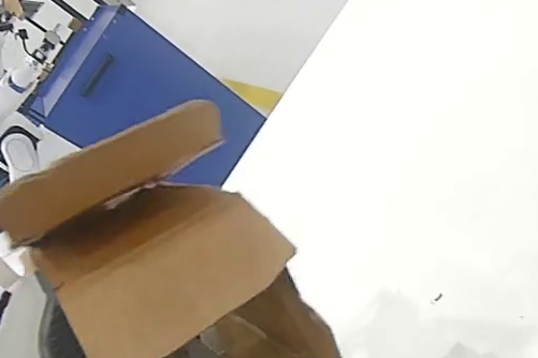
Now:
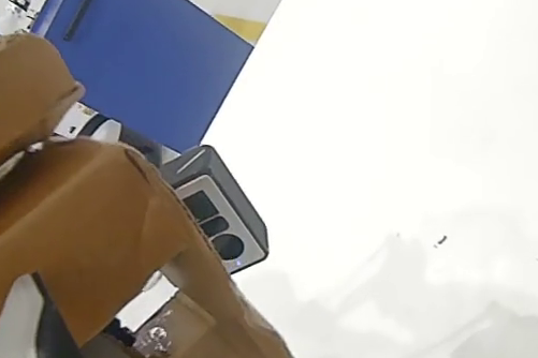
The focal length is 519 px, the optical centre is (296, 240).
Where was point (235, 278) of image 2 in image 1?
hidden
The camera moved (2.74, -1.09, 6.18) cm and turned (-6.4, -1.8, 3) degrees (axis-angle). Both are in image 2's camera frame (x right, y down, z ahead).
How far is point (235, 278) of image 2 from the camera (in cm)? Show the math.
Match in image 1: hidden, so can't triangulate
Depth by eye ≈ 55.4 cm
